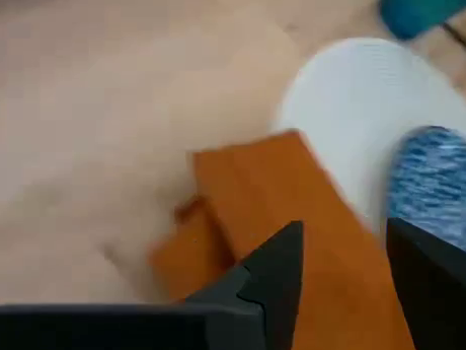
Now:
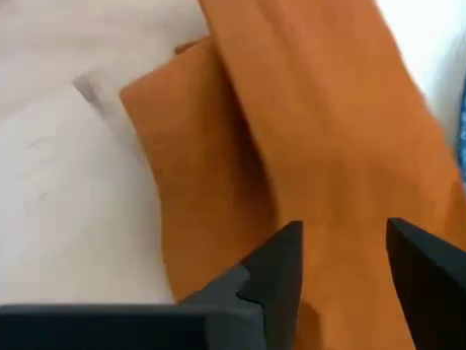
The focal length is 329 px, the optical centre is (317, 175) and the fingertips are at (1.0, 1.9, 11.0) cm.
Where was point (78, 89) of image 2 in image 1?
[99, 253]
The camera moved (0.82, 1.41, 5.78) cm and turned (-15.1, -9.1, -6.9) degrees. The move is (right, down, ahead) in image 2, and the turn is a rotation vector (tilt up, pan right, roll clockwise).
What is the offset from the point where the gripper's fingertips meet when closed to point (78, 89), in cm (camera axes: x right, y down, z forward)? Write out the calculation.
Match in image 1: (99, 253)
Lens distortion: small
Corrected for the turn = (99, 253) rotated by (15.1, 9.1, 6.9) degrees = (168, 141)
Disparity in x = 168 - 78 = 90 px
Pixels from centre = 168 - 317 = -149 px
Depth = (focal length × move right - pixels from centre × move ahead) / disparity = (329 × 0.82 - (-149) × 5.78) / 90 = (269.78 - (-861.22)) / 90 = 1131 / 90 = 12.6 cm
Right of the camera = (x - centre x) × depth / focal length = (78 - 317) × 12.6 / 329 = -9.2 cm
Down from the camera = (y - centre y) × depth / focal length = (89 - 175) × 12.6 / 329 = -3.3 cm
From the fingertips = (right, down, depth) - fingertips = (-9.2, -3.3, 12.6) - (1.0, 1.9, 11.0) = (-10.2, -5.2, 1.6) cm
Is that point where the fingertips would close? no
